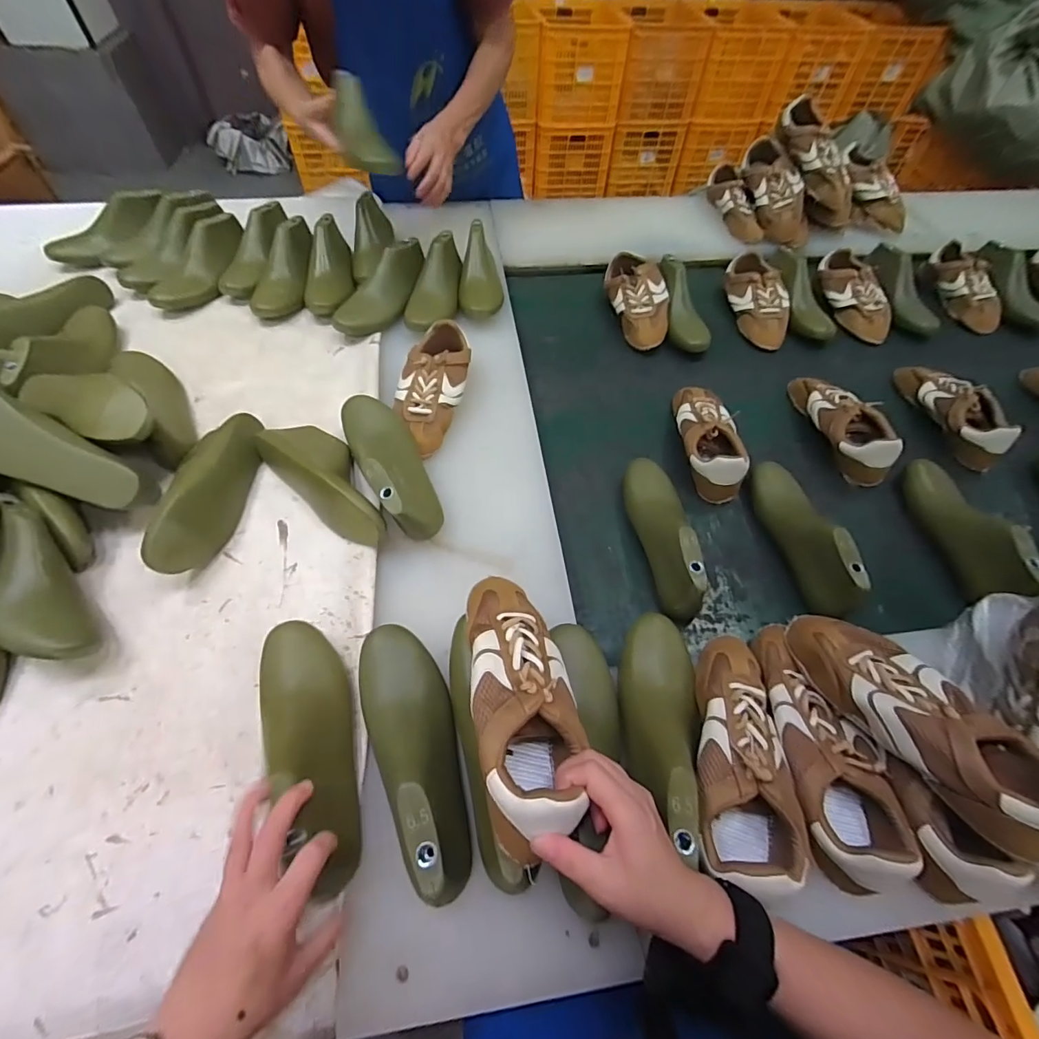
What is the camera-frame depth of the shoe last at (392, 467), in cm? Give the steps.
Opposite edges: (356, 395), (429, 539)
Physical size across the line of sight ≈ 21.1 cm
Size in pixels = √((429 - 356)² + (539 - 395)²) = 161 px
Focal length ≈ 470 px
Distance = focal length · physical size / size in pixels = 470 · 21.1 / 161 = 61.6 cm
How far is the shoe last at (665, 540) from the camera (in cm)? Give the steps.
Opposite edges: (637, 458), (695, 616)
Physical size across the line of sight ≈ 21.8 cm
Size in pixels = √((695 - 637)² + (616 - 458)²) = 168 px
Distance = focal length · physical size / size in pixels = 470 · 21.8 / 168 = 61.0 cm
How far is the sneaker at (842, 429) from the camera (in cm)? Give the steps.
Opposite edges: (801, 377), (879, 484)
Physical size across the line of sight ≈ 21.3 cm
Size in pixels = √((879 - 801)² + (484 - 377)²) = 132 px
Distance = focal length · physical size / size in pixels = 470 · 21.3 / 132 = 75.8 cm
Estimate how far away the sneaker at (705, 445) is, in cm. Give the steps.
Opposite edges: (694, 386), (730, 501)
Physical size across the line of sight ≈ 18.5 cm
Size in pixels = √((730 - 694)² + (501 - 386)²) = 121 px
Distance = focal length · physical size / size in pixels = 470 · 18.5 / 121 = 71.9 cm
